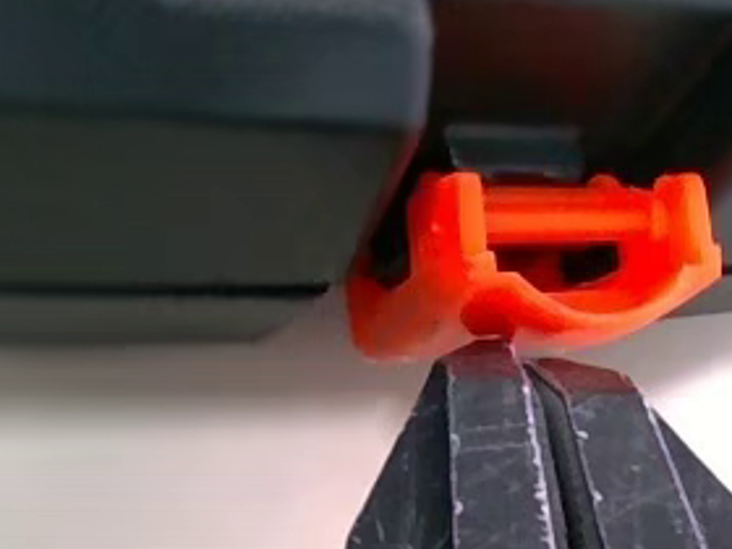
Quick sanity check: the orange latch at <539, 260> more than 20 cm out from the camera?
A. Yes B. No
B.
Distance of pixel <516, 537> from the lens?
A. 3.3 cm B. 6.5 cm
B.
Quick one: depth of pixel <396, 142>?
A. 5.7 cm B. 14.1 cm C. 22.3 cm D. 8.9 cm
D.
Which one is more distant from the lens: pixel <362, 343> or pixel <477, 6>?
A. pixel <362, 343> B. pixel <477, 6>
A.
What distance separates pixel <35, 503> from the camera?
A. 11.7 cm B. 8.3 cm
A.
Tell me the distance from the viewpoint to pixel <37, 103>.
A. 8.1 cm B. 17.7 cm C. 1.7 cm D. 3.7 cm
A.
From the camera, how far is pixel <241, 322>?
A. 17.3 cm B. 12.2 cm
B.
